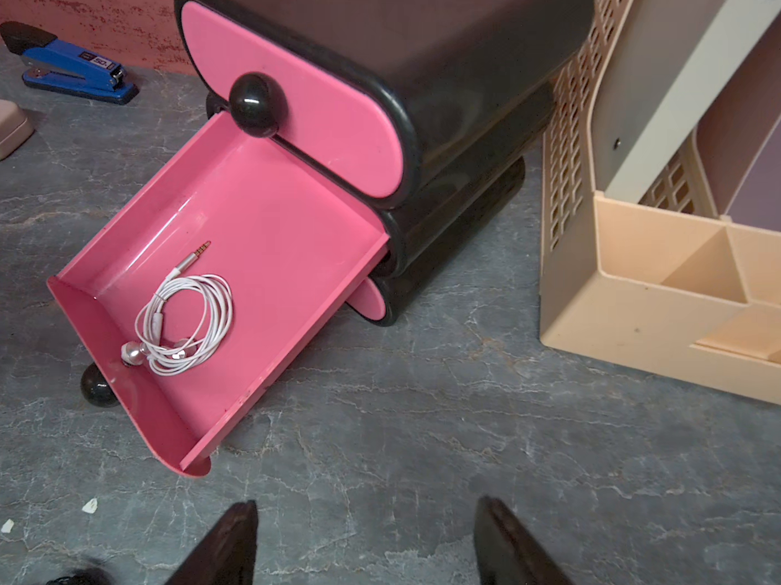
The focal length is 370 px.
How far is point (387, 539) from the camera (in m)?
0.232
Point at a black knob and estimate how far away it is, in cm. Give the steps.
Pixel: (259, 105)
Edge pixels: (229, 105), (285, 105)
Size in the image = 285 - 229 = 56 px
Physical size ≈ 2.9 cm
Depth = focal length * physical size / size in the image = 370 * 2.9 / 56 = 19.2 cm
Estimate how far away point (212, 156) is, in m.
0.293
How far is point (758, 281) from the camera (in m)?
0.266
